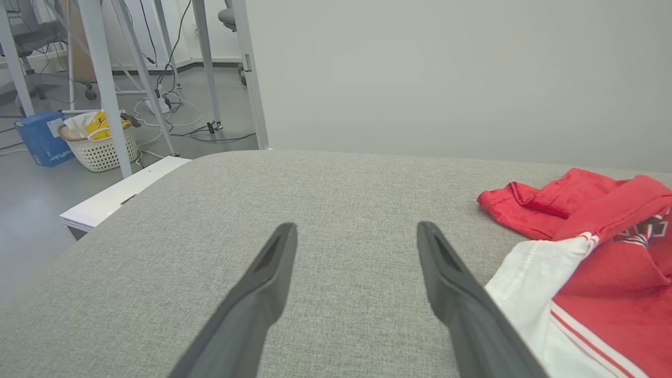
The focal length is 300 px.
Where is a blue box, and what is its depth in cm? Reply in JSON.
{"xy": [37, 127], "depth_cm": 117.5}
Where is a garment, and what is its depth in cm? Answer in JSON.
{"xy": [614, 291], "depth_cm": 20.7}
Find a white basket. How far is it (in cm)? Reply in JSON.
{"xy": [94, 152], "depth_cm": 116.0}
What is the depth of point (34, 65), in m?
2.112
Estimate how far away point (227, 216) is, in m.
0.317
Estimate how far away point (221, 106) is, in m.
1.900
